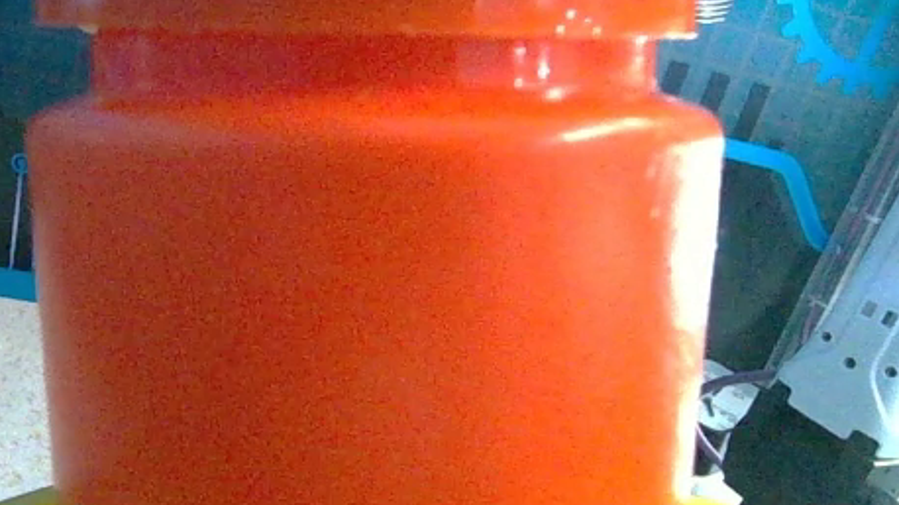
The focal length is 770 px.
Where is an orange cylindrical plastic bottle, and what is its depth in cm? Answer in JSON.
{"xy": [377, 413], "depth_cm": 5.0}
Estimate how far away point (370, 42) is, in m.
0.050
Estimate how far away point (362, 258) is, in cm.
4.8
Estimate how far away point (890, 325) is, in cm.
38.4
